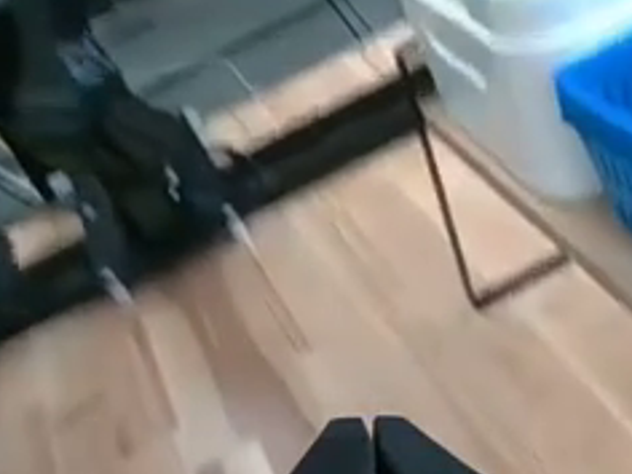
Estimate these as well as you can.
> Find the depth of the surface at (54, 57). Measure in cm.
The surface at (54, 57) sits about 61.6 centimeters away.
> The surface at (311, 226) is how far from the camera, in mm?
Around 694 millimeters.
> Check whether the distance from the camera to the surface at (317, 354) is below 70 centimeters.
yes
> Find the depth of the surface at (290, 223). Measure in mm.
Looks like 707 millimeters.
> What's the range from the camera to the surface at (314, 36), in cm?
I'd say 303.7 centimeters.
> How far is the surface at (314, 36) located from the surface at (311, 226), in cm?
I get 243.8 centimeters.
